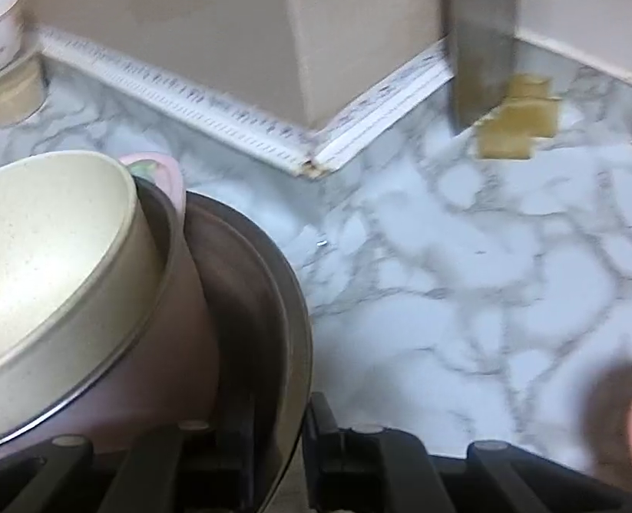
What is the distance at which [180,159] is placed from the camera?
468mm

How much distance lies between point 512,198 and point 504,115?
3.26 inches

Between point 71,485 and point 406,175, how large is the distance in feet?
1.238

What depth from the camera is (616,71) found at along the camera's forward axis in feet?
1.336

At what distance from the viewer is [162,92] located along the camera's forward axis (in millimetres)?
438

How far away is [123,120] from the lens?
0.511 meters

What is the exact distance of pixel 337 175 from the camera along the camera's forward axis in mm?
367

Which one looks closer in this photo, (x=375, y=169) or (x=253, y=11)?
(x=253, y=11)

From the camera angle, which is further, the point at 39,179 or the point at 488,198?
the point at 488,198

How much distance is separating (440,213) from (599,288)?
124 mm

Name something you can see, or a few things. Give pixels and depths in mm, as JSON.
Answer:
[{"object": "marble-pattern countertop", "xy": [481, 284], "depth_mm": 354}, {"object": "cleaver", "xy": [481, 15], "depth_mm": 400}]

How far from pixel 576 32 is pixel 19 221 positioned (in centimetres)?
43.8

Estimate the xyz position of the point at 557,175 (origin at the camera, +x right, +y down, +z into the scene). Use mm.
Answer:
(187, -63, 413)

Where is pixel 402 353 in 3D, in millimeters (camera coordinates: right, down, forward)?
(50, 56, 328)

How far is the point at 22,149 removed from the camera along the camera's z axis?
520 millimetres

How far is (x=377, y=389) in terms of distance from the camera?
31.5cm

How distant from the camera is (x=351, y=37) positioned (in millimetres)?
337

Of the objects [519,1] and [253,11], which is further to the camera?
[519,1]
